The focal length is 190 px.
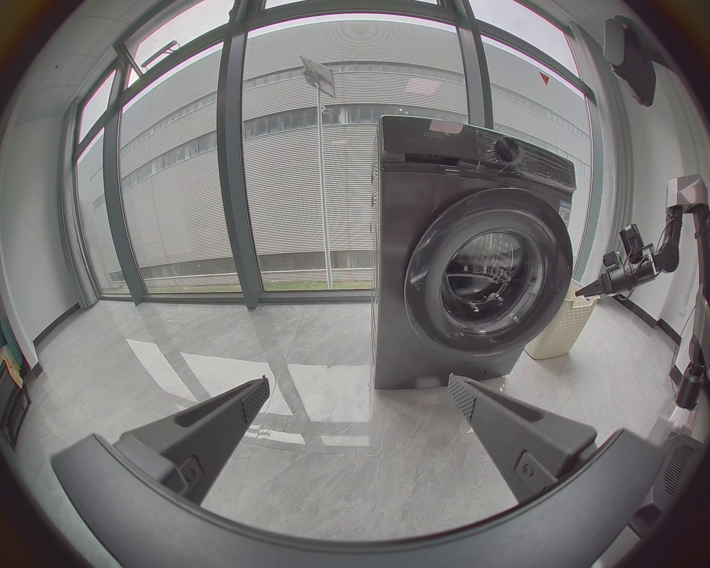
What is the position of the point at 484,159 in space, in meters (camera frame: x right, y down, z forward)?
(0.279, -0.266, 0.319)

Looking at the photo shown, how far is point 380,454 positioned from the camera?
452 millimetres

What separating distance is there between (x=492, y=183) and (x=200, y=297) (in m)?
1.865

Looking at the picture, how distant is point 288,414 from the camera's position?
0.573m

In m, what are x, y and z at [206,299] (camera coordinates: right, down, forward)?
(-1.186, 0.125, 1.299)

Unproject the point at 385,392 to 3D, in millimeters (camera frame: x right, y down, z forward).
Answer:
(114, 410, 660)

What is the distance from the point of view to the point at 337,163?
984 mm

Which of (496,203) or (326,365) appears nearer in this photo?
(496,203)

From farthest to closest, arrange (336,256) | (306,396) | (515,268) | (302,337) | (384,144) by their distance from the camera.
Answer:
(336,256) → (302,337) → (306,396) → (515,268) → (384,144)

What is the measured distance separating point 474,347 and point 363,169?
1.029m

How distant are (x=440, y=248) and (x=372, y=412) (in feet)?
1.868

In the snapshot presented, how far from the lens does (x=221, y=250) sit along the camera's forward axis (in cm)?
119.4

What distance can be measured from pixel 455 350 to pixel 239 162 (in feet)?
4.676

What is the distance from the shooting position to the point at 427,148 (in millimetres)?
322

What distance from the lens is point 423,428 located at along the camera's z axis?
0.519 m

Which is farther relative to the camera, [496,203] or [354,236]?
[354,236]

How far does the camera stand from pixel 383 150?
33.2cm

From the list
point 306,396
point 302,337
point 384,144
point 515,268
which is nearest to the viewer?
point 384,144

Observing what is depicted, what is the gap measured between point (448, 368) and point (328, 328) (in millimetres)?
636

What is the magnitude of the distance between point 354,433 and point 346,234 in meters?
1.021

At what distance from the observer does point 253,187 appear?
103.3 centimetres

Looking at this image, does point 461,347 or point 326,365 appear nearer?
point 461,347

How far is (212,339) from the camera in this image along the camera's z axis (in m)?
0.918
